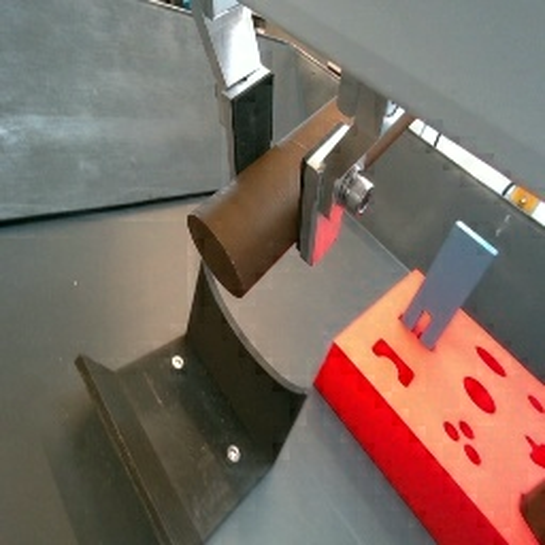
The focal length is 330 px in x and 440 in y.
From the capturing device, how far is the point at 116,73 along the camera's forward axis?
1.340 ft

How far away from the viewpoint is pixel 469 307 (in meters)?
0.530

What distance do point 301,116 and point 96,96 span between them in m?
0.398

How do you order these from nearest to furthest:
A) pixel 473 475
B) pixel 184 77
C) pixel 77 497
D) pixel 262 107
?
pixel 262 107 → pixel 77 497 → pixel 473 475 → pixel 184 77

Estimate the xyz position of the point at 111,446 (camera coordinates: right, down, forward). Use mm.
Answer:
(-111, 93, 236)

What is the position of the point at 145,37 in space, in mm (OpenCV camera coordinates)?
(-162, -237, 442)

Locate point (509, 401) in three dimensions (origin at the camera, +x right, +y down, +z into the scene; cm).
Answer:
(26.1, 10.4, 35.2)

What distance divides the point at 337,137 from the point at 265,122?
0.118 feet

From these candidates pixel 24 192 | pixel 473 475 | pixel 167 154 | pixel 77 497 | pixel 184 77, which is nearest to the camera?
pixel 77 497

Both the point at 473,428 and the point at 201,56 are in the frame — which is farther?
the point at 201,56

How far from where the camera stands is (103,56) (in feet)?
1.311

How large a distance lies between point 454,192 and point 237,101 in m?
0.524

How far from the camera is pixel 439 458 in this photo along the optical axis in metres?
0.266

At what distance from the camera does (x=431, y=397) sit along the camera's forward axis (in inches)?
12.18

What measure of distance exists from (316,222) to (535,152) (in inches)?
2.79

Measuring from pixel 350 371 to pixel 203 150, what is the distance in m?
0.323

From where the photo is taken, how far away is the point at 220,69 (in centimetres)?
12.0

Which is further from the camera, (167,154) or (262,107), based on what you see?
(167,154)

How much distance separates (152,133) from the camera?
0.434 metres

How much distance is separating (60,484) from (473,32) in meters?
0.264

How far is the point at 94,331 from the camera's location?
0.945ft

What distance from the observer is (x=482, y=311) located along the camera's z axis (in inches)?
20.50

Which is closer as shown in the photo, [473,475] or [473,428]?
[473,475]
